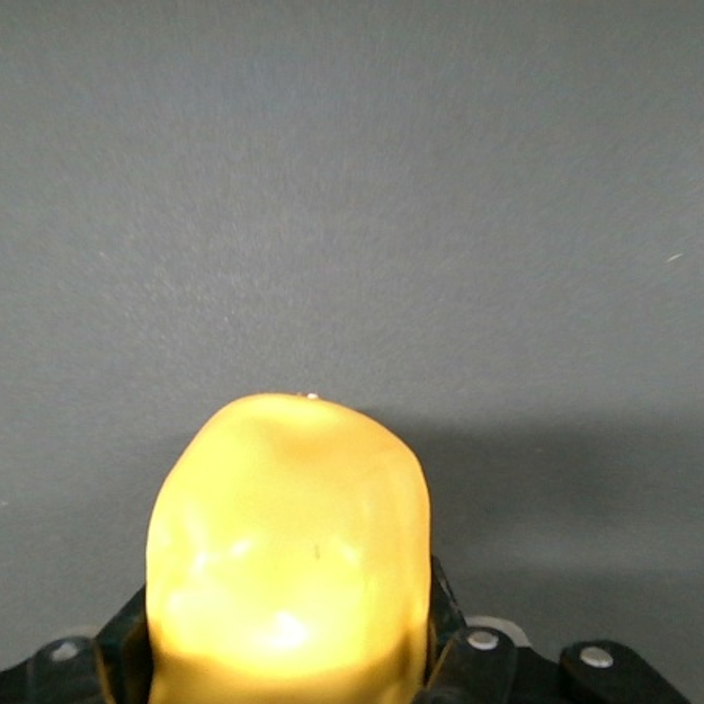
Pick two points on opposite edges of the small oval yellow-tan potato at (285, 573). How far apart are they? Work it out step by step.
True span ≈ 5.9 cm
Opposite edges: (147, 572), (428, 575)
Span in pixels = √((428 - 147)² + (575 - 572)²) = 281 px
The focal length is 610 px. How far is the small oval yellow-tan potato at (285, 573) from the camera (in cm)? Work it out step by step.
Depth = focal length × true span / span in pixels = 610 × 5.9 / 281 = 12.8 cm
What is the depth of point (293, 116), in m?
0.187
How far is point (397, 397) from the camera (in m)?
0.186
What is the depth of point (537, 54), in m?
0.182
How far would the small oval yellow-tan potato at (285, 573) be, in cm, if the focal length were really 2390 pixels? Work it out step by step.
Depth = focal length × true span / span in pixels = 2390 × 5.9 / 281 = 50.2 cm
